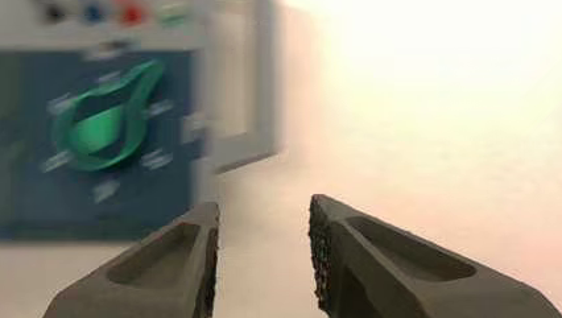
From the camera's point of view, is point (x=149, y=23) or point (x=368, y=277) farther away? Point (x=149, y=23).
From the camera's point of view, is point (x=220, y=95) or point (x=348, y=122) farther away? Point (x=348, y=122).
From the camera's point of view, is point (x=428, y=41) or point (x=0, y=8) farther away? Point (x=428, y=41).
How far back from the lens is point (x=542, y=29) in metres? 0.442 metres.
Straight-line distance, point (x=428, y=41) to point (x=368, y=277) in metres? 0.358 metres.
